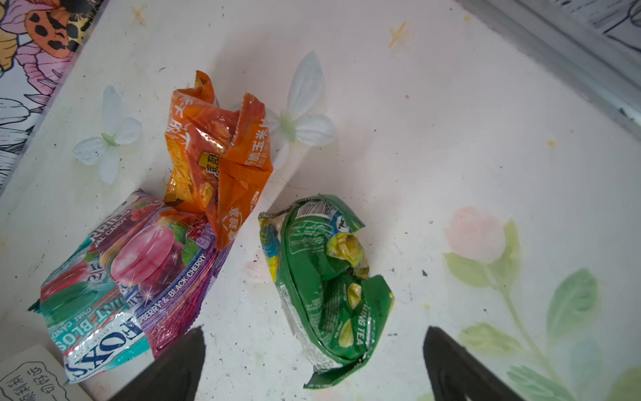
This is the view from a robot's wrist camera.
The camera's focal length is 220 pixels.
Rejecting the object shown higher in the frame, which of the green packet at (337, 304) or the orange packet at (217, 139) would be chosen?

the green packet

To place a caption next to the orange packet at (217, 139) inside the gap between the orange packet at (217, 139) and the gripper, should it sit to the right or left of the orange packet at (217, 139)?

right

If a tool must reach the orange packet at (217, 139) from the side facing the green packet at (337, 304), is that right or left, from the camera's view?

right

